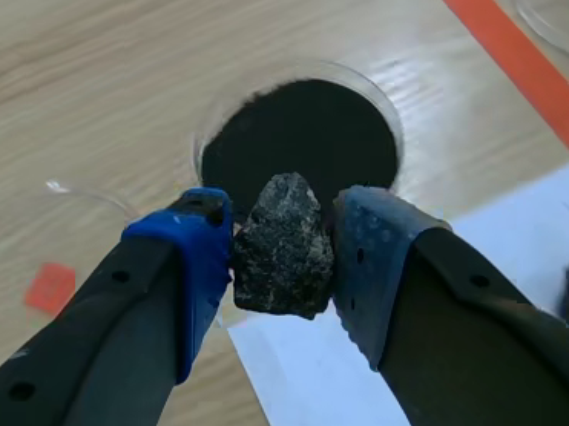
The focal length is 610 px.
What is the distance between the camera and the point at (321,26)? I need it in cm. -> Roughly 29.3 centimeters.
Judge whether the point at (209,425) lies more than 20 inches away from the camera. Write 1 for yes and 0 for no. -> 0
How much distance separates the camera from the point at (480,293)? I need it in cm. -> Roughly 9.7 centimeters.
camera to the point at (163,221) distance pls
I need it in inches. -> Roughly 4.5 inches.
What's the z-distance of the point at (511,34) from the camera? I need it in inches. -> Roughly 11.2 inches.
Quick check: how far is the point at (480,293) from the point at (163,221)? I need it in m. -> Roughly 0.058 meters.
